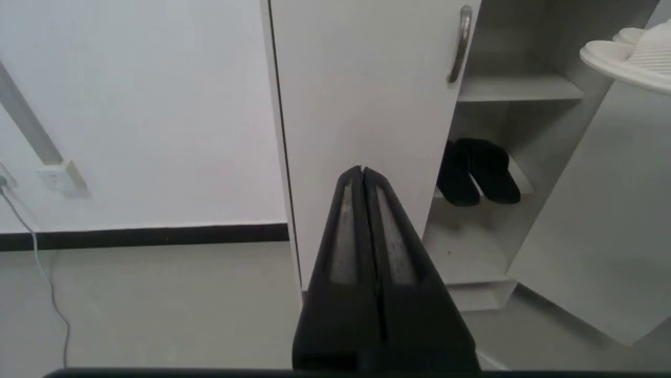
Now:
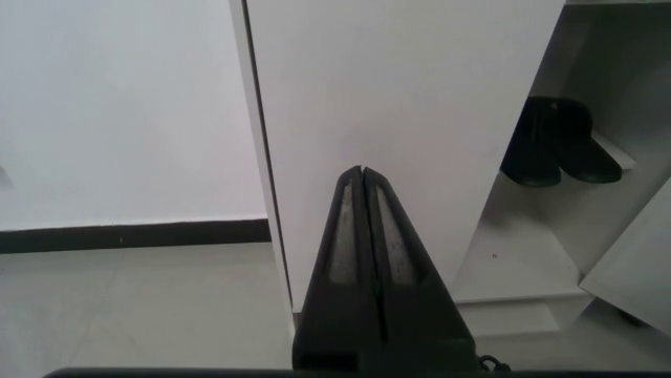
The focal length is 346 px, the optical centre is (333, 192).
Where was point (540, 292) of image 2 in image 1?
[478, 278]
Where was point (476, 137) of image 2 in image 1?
[417, 179]
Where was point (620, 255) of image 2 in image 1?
[526, 251]
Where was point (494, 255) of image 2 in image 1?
[449, 252]
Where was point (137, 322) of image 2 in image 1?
[185, 300]
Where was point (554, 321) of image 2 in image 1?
[495, 301]
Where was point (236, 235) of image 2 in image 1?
[257, 236]
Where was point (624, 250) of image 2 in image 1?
[528, 248]
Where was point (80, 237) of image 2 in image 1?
[137, 236]
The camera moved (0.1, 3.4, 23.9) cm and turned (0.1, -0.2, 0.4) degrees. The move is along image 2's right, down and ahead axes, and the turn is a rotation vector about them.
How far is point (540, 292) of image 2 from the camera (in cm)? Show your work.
In image 1: (478, 278)
Lens distortion: small
With the camera's turn undone = (478, 278) rotated by (-0.1, 0.2, -0.4) degrees = (480, 278)
Shift in x = 480 - 540 = -60 px
Pixels from centre = 480 - 333 = 147 px
Depth = (focal length · move right - pixels from centre · move ahead) / shift = (346 · 0.1 - 147 · 23.9) / (-60) = (34.6 - 3513.3) / (-60) = -3478.7 / (-60) = 58.0 cm
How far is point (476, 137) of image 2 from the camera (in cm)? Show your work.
In image 1: (417, 179)
Lens distortion: small
With the camera's turn undone = (417, 179) rotated by (-0.1, 0.2, -0.4) degrees = (418, 179)
Shift in x = 418 - 476 = -58 px
Pixels from centre = 418 - 333 = 85 px
Depth = (focal length · move right - pixels from centre · move ahead) / shift = (346 · 0.1 - 85 · 23.9) / (-58) = (34.6 - 2031.5) / (-58) = -1996.9 / (-58) = 34.4 cm
